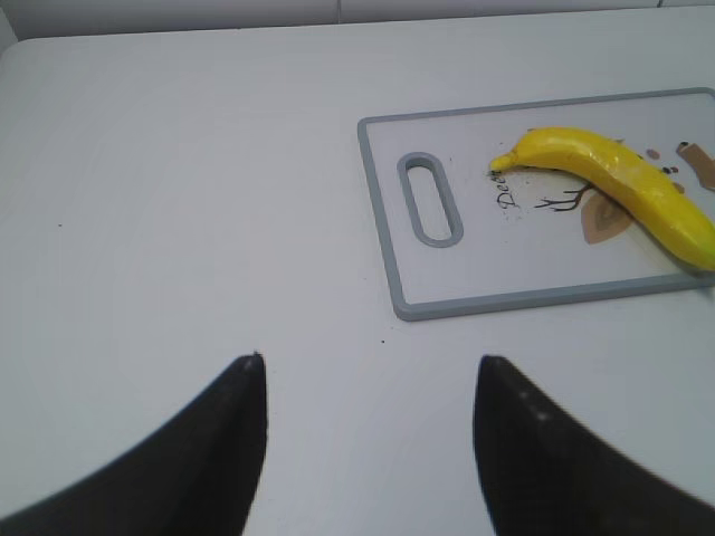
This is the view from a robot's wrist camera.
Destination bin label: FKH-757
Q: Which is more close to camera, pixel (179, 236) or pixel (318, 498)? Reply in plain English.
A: Out of pixel (179, 236) and pixel (318, 498), closest to the camera is pixel (318, 498).
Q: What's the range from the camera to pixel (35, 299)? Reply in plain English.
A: Judging by eye, pixel (35, 299) is 40 cm from the camera.
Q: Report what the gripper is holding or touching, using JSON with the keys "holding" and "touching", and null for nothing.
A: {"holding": null, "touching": null}
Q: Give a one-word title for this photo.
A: Banana
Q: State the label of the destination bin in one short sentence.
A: The destination bin is labelled FKH-757.
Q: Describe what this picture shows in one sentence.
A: A yellow banana lies on a grey-rimmed white cutting board on a plain white surface, with two dark gripper fingers at the bottom of the view.
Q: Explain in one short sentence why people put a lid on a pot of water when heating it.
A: A lid traps heat and steam, so the water boils sooner.
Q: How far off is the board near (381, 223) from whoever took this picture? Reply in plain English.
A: The depth at the board near (381, 223) is 44 cm.
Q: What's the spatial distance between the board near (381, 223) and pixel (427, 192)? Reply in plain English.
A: The Euclidean distance from the board near (381, 223) to pixel (427, 192) measures 6 cm.
